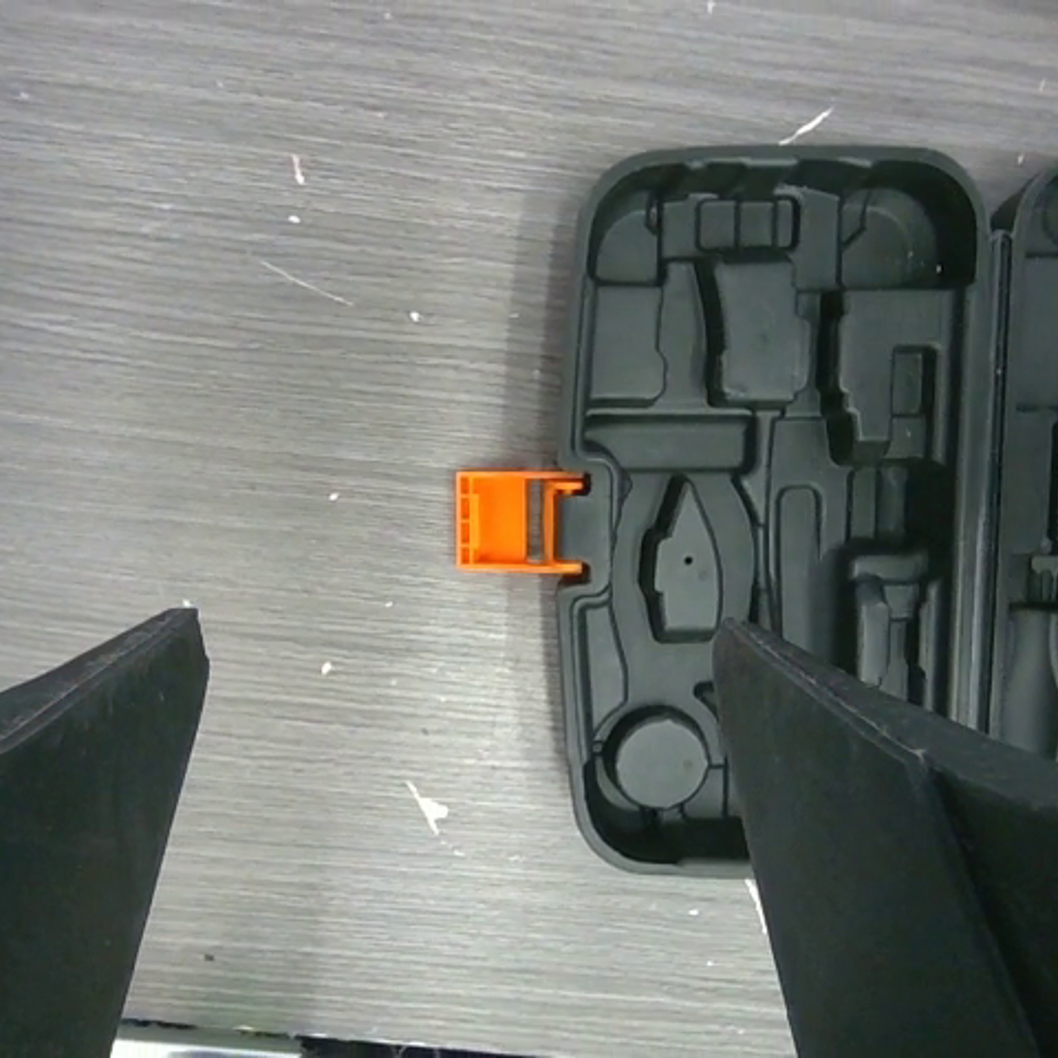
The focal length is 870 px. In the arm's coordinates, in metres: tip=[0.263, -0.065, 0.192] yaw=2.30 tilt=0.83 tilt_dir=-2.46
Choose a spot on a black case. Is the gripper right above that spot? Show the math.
Black case: pixel (869, 419)
Where the gripper would land: (437, 554)
Gap right in the picture ~ 0.149 m
Gap up in the picture ~ 0.050 m
Picture right, in the arm's axes = (cos(yaw), sin(yaw)) = (cos(2.30), sin(2.30)) = (-0.666, 0.746)
Picture up, in the arm's axes = (-sin(yaw), cos(yaw)) = (-0.746, -0.666)
Move = gap right * picture right + gap up * picture up = 0.149 * (-0.666, 0.746) + 0.050 * (-0.746, -0.666) = (-0.137, 0.078) m
New position = tip + move = (0.263, -0.065) + (-0.137, 0.078) = (0.126, 0.013) m
Distance to move = sqrt((-0.137)**2 + 0.078**2) = 0.158 m
Lined up (within 0.02 m)? 0.158 >= 0.02, so no
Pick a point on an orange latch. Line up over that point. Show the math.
Orange latch: pixel (501, 538)
Where the gripper would land: (437, 554)
Gap right in the picture ~ 0.023 m
Gap up in the picture ~ 0.006 m
Picture right, in the arm's axes = (cos(yaw), sin(yaw)) = (cos(2.30), sin(2.30)) = (-0.666, 0.746)
Picture up, in the arm's axes = (-sin(yaw), cos(yaw)) = (-0.746, -0.666)
Move = gap right * picture right + gap up * picture up = 0.023 * (-0.666, 0.746) + 0.006 * (-0.746, -0.666) = (-0.020, 0.013) m
New position = tip + move = (0.263, -0.065) + (-0.020, 0.013) = (0.243, -0.052) m
Distance to move = sqrt((-0.020)**2 + 0.013**2) = 0.024 m
Lined up before moving (within 0.02 m)? 0.024 >= 0.02, so no
